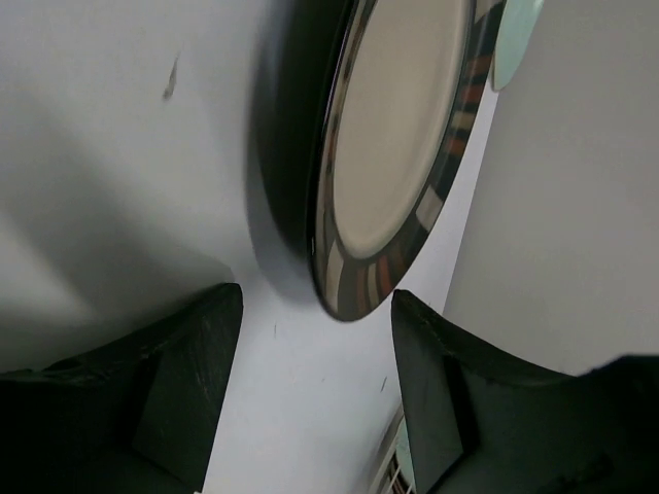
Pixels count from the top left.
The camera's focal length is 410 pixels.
1. which of the striped plate seen at 396,144 and pixel 479,230 does the camera see from farther away
A) pixel 479,230
B) the striped plate seen at 396,144
A)
2. Is pixel 509,15 at less than 260 mm from the camera?
A) Yes
B) No
B)
3. Straight-line distance, pixel 54,77 to pixel 290,170?
A) 43 mm
B) 21 mm
C) 10 mm
D) 90 mm
D)
